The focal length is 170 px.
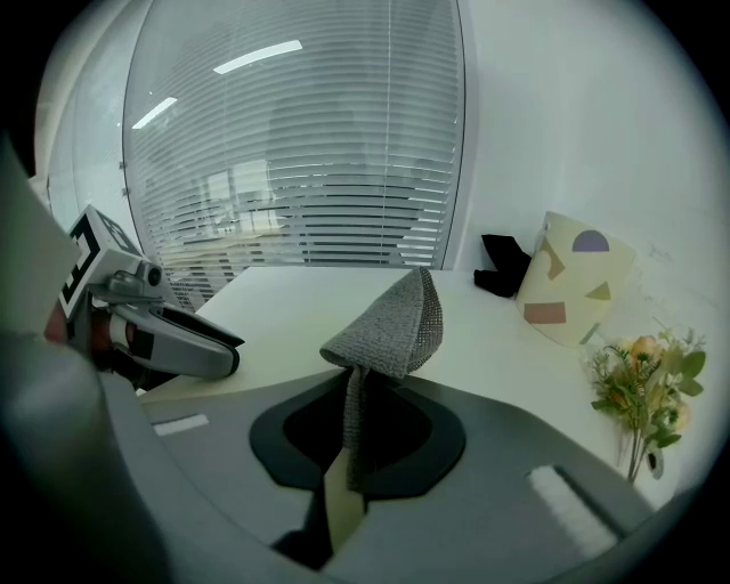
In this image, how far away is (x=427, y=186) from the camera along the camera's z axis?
34.0 cm

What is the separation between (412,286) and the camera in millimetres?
114

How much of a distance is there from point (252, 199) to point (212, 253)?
0.245m

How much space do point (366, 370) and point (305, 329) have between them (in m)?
0.166

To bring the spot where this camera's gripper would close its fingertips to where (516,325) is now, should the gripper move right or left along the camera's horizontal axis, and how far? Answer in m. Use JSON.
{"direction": "right", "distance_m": 0.260}

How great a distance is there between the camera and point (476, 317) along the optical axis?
252mm

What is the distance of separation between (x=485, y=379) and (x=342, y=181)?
0.427m

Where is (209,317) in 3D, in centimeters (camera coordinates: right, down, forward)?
(-27.1, 5.5, 23.9)

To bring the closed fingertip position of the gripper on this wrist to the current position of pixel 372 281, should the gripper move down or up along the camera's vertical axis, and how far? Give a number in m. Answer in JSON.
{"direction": "up", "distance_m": 0.064}

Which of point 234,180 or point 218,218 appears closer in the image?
point 234,180

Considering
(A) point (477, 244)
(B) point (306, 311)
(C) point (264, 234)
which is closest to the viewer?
(B) point (306, 311)

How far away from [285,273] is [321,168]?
0.251 metres

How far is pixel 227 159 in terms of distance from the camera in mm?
296

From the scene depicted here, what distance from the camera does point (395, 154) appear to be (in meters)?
0.309

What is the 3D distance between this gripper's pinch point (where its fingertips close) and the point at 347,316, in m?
0.157

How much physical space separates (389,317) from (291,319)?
19.6 cm

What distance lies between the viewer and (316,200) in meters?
0.364

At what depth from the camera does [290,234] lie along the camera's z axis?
407mm

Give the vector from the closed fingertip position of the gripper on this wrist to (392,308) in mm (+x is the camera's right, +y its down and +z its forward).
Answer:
(26, -39, 3)

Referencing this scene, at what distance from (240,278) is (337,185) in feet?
1.027

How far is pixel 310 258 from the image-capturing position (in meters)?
0.440

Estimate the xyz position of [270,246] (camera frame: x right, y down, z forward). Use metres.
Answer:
(-0.250, -0.107, 0.424)

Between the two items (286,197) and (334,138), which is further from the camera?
(286,197)

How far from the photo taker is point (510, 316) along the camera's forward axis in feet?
0.811

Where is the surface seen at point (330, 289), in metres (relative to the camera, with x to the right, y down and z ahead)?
(-0.065, 0.005, 0.330)

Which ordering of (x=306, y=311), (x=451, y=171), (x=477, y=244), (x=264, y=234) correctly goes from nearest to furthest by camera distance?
(x=306, y=311) < (x=451, y=171) < (x=477, y=244) < (x=264, y=234)

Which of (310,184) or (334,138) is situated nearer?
(334,138)
